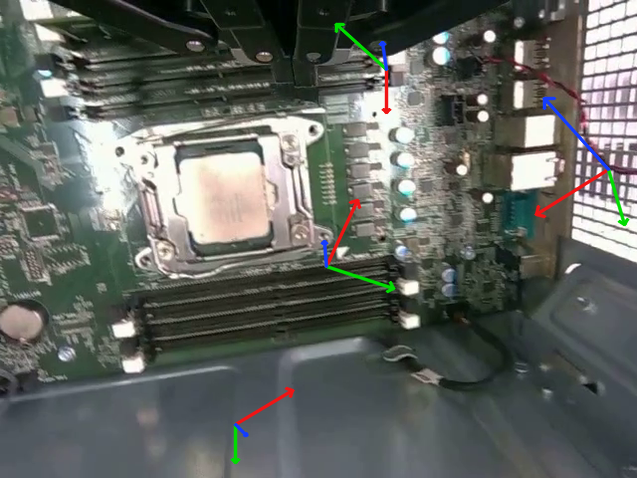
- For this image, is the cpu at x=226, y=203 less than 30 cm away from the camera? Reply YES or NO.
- YES
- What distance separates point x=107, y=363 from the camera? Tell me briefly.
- Point x=107, y=363 has a depth from the camera of 21.9 cm.
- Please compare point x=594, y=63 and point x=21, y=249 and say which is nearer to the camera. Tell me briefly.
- Of point x=594, y=63 and point x=21, y=249, the camera is closer to point x=594, y=63.
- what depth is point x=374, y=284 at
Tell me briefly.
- From where the picture was taken, point x=374, y=284 is about 22.2 cm away.
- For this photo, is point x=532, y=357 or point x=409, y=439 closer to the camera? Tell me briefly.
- Point x=532, y=357 and point x=409, y=439 differ in depth, and the closer of them is point x=409, y=439.
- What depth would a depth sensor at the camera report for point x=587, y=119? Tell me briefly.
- The camera sees point x=587, y=119 at a depth of 17.2 cm.
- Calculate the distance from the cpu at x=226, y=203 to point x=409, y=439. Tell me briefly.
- The distance separating the cpu at x=226, y=203 and point x=409, y=439 is roughly 13.5 cm.
